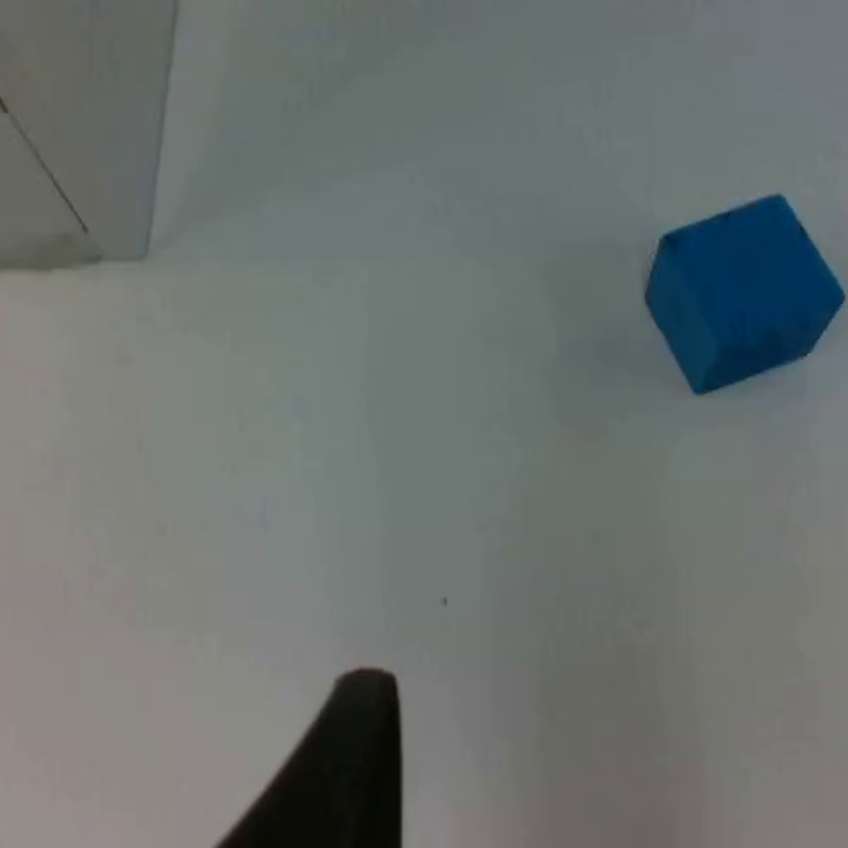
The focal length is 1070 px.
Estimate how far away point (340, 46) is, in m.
0.508
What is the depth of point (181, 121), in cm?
49.5
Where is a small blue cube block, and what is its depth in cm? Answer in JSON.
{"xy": [746, 292], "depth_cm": 38.8}
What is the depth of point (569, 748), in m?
0.380
